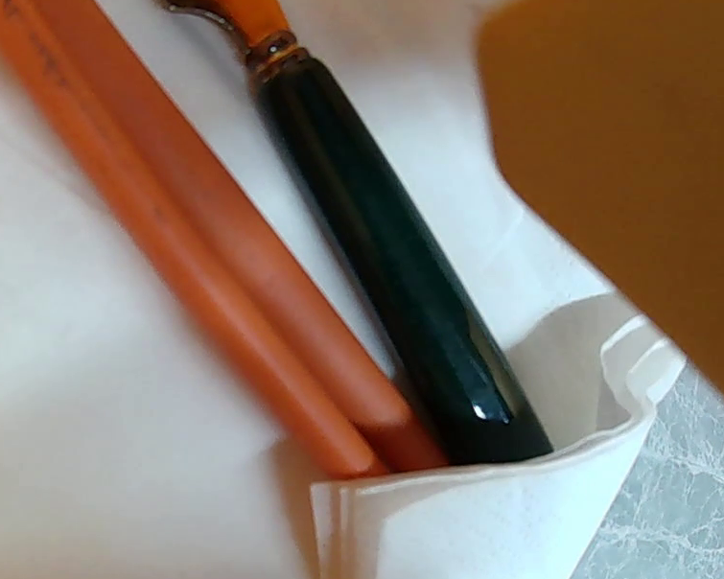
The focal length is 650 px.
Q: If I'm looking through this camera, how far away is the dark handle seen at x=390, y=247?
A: About 8.2 cm from the camera.
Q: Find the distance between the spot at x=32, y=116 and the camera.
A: 6.5 cm, roughly.
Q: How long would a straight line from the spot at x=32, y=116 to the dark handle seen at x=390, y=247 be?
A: roughly 4.8 cm
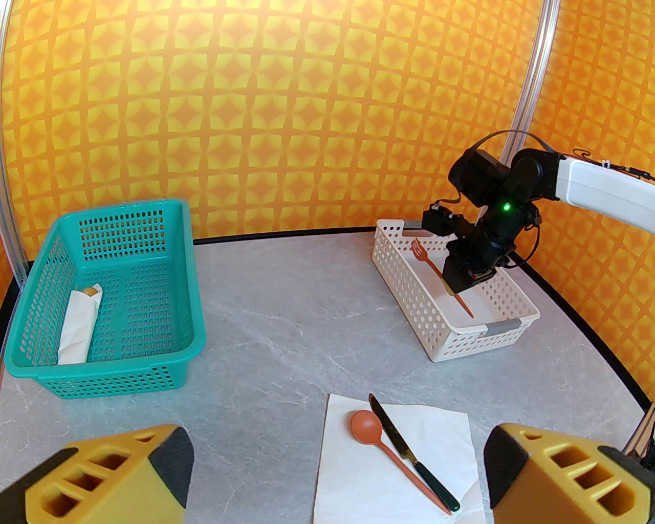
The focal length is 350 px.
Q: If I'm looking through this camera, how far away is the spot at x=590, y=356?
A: About 54.7 cm from the camera.
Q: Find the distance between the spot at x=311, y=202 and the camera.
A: 70.4 cm, roughly.
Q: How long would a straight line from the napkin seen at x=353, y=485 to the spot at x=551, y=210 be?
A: roughly 78.9 cm
